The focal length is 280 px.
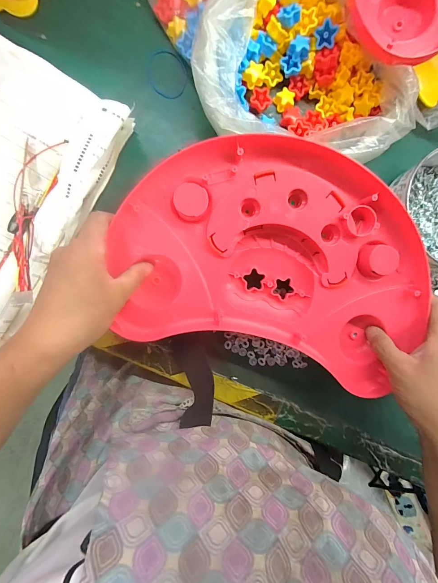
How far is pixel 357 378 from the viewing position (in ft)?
1.028

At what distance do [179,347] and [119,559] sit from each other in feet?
0.634

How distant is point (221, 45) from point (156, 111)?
9.9 centimetres

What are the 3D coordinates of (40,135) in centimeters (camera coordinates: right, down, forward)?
(-18.8, -16.5, 29.8)

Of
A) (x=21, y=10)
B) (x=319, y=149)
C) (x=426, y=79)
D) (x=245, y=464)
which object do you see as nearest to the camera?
(x=245, y=464)

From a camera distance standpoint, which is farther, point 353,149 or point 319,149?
point 353,149

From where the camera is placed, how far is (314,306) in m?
0.305

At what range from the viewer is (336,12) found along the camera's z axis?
31.1 cm

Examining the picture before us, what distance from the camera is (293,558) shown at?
16.2cm

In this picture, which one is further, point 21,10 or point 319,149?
point 21,10

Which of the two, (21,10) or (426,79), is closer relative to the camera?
(21,10)

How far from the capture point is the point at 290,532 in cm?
17.1

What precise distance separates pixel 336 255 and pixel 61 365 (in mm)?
278

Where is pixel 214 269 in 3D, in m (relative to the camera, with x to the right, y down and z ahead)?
(-0.004, -0.023, 0.292)

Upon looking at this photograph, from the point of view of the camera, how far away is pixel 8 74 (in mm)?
299

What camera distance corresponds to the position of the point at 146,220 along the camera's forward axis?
27.9 centimetres

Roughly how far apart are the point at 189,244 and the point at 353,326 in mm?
215

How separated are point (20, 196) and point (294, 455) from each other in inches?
15.54

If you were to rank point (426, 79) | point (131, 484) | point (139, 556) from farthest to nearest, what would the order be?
point (426, 79) → point (131, 484) → point (139, 556)

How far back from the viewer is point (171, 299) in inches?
11.49

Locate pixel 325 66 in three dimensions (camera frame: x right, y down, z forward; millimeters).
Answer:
(122, -258, 316)

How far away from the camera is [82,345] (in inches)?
9.00

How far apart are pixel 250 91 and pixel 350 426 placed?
42.3 centimetres
